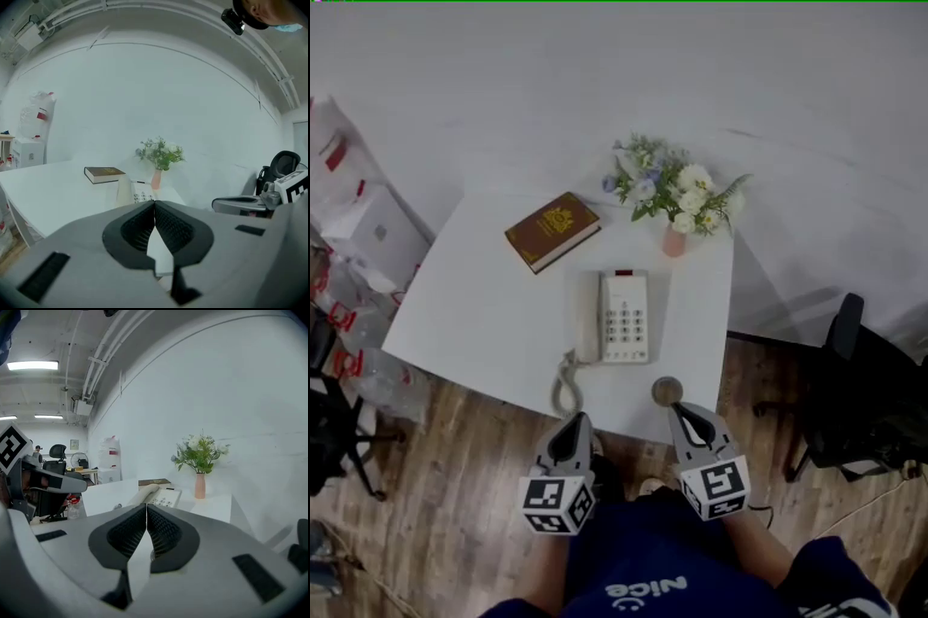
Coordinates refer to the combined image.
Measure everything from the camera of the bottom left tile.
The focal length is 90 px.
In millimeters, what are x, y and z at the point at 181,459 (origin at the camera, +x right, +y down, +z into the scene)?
(141, -23, 462)

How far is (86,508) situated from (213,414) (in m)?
0.857

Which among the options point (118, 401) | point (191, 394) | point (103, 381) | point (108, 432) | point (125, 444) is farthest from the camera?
point (103, 381)

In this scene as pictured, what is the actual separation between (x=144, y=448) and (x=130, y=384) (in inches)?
42.09

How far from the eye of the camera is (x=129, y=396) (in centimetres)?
109.0

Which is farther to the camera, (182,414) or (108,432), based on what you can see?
(108,432)

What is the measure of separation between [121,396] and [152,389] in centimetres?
80.6

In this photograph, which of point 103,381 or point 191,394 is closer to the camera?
point 191,394

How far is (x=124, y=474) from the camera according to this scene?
50.61 inches

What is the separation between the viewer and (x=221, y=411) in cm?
42.7

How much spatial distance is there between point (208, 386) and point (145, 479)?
3.136 ft

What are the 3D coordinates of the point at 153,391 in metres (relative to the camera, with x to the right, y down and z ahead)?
(0.005, -0.743, 0.780)

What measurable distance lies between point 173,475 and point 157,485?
12.14 inches

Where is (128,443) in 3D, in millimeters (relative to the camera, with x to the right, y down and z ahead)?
(-338, -277, 1153)

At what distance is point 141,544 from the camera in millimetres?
190

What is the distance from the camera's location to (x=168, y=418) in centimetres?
69.4

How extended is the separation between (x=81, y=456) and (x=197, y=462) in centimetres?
554.9

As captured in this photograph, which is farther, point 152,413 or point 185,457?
point 152,413

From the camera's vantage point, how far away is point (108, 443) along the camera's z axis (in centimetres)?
124.6

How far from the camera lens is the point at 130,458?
114.1 cm

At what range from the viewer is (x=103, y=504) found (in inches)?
15.42

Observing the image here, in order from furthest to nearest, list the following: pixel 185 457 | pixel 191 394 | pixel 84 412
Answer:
pixel 84 412, pixel 191 394, pixel 185 457

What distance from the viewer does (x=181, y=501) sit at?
42.9 cm
